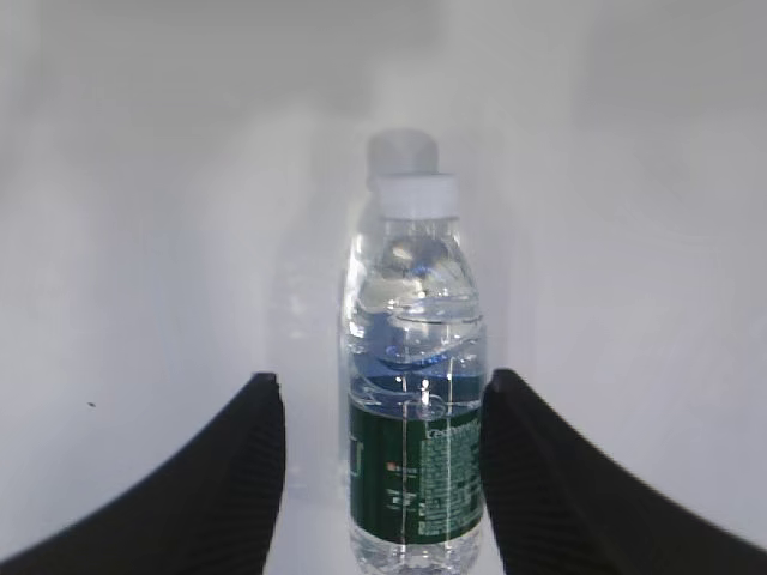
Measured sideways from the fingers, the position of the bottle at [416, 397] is 0.6 inches right.
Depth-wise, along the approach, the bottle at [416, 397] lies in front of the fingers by 3.5 inches.
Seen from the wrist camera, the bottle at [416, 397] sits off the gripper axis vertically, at 2.8 inches down.
